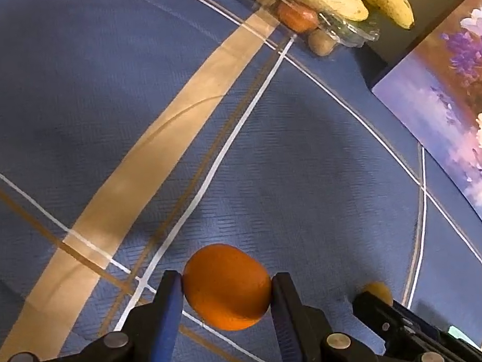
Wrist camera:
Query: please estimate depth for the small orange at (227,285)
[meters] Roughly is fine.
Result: 0.10
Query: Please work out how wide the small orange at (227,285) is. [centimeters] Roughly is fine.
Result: 3
